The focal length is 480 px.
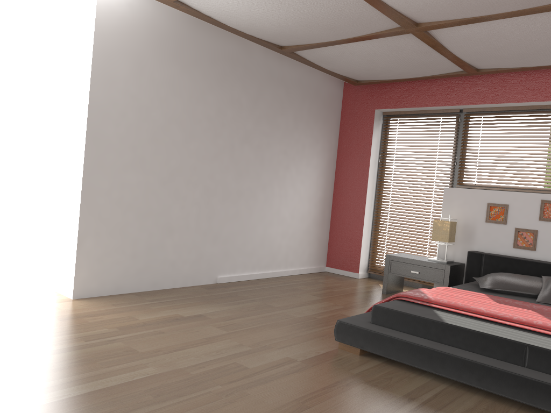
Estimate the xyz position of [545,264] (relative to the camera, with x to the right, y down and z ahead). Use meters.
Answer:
(2.45, 0.53, 4.33)

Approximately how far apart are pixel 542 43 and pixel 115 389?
3826mm

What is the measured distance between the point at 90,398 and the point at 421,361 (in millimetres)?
1756

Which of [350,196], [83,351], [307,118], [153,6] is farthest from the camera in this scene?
[350,196]

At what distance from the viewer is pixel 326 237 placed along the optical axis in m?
6.22

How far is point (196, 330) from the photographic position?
3220 mm

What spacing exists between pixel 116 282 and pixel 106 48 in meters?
1.89

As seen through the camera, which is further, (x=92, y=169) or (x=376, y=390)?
(x=92, y=169)

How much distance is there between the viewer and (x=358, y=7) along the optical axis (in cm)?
344

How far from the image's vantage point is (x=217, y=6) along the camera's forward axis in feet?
12.0

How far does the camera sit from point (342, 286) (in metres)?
5.32

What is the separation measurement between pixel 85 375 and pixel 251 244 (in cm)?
294

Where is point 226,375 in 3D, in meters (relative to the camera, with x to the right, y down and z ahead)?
(-0.26, 0.89, 2.51)

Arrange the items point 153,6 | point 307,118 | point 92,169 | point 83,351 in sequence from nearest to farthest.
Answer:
point 83,351
point 92,169
point 153,6
point 307,118

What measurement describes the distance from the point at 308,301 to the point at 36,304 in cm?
225

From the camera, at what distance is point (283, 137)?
5.39 m

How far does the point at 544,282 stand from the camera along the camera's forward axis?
12.9 ft

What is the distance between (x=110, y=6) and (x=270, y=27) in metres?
1.27

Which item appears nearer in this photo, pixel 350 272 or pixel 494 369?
pixel 494 369

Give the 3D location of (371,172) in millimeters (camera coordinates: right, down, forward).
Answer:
(1187, -425, 5930)

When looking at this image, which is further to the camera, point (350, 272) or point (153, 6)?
point (350, 272)

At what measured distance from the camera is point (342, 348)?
10.2ft

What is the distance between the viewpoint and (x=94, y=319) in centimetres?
326
